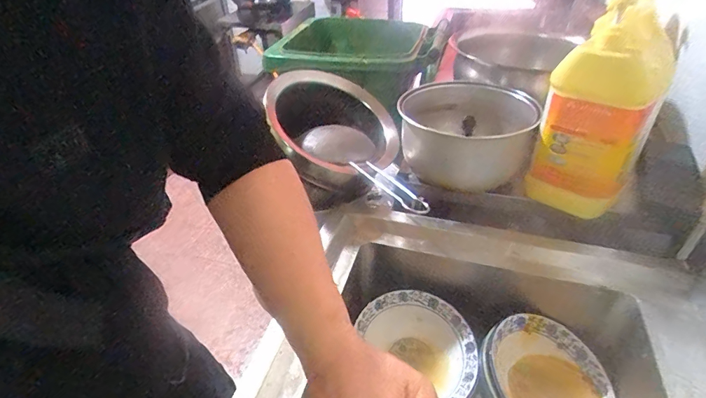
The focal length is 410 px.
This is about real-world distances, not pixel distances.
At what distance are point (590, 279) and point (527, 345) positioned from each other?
0.148 m

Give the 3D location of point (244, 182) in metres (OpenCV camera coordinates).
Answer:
(-0.104, -0.016, 0.397)

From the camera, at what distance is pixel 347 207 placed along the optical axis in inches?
29.48

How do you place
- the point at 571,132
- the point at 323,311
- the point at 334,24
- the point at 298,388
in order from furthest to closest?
the point at 334,24 → the point at 571,132 → the point at 298,388 → the point at 323,311

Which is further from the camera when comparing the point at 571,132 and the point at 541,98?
the point at 541,98

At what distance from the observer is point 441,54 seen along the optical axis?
49.06 inches

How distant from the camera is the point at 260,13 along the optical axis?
7.961ft

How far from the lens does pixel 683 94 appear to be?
49.72 inches

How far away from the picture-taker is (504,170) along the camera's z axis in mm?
709

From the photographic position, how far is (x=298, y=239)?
38.1 cm

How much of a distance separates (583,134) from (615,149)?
48 mm

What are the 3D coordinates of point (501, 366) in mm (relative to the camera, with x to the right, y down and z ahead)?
(237, 268, 661)

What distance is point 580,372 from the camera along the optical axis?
64.9 cm

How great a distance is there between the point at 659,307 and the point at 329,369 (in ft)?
1.785

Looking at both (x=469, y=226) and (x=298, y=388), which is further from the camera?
(x=469, y=226)

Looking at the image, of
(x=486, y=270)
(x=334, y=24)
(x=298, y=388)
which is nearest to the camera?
(x=298, y=388)

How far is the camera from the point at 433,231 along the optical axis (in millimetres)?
687

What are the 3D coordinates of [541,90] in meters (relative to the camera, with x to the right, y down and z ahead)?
(0.319, -0.184, 0.704)

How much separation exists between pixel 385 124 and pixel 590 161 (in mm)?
381

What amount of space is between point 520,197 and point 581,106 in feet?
0.616

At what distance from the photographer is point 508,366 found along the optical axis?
66.2cm

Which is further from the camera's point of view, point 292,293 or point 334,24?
point 334,24

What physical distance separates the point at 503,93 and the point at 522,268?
335 millimetres
